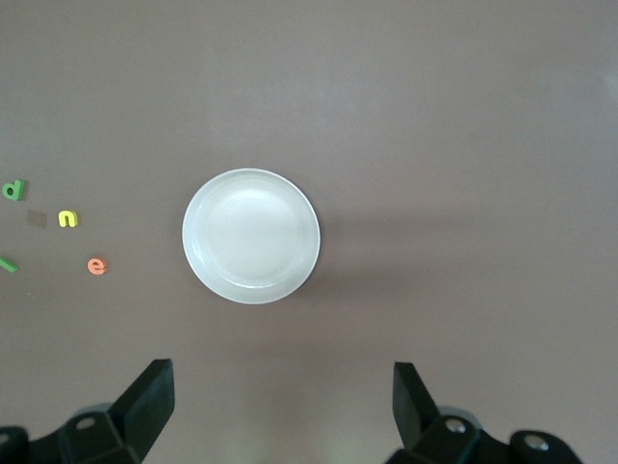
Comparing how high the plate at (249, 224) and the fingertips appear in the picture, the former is higher.
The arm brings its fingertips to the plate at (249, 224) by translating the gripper 3.0in left, 1.1in up and 15.5in forward.
